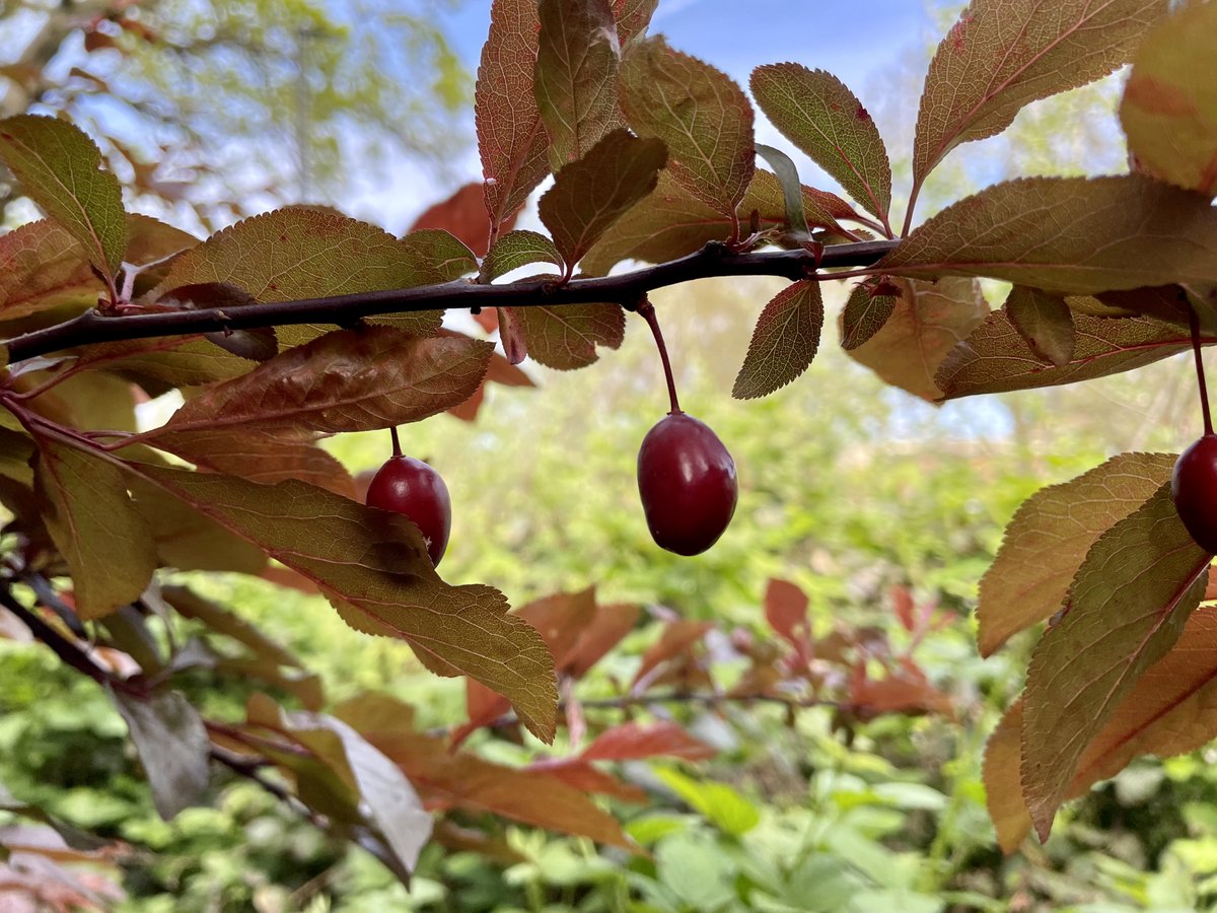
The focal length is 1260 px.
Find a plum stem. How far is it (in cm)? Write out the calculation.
Location: (662, 348)
Endpoints: (644, 296), (677, 412)
Size in the image = √((677 − 644)² + (412 − 296)²) = 121 px
True size ≈ 1.5 cm
Distance from the camera = focal length × true size ÷ size in the image = 1260 × 1.5 ÷ 121 = 15.6 cm
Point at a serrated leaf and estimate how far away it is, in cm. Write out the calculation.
Location: (382, 582)
Endpoints: (134, 465), (554, 684)
Size in the image = √((554 − 134)² + (684 − 465)²) = 474 px
True size ≈ 6.2 cm
Distance from the camera = focal length × true size ÷ size in the image = 1260 × 6.2 ÷ 474 = 16.5 cm
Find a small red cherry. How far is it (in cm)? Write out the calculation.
Location: (686, 485)
Endpoints: (676, 412), (694, 554)
Size in the image = √((694 − 676)² + (554 − 412)²) = 143 px
True size ≈ 1.9 cm
Distance from the camera = focal length × true size ÷ size in the image = 1260 × 1.9 ÷ 143 = 16.7 cm
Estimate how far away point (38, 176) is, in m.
0.157
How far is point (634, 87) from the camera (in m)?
0.150
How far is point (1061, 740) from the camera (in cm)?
15.8
